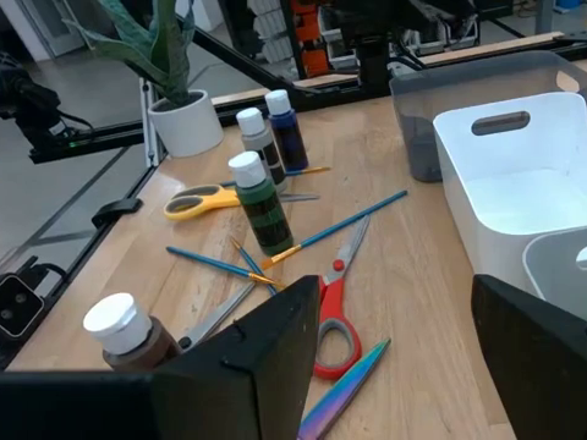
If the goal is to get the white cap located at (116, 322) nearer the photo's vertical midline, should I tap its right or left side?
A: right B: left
B: left
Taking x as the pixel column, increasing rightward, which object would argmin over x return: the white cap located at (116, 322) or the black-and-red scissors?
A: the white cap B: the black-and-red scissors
A: the white cap
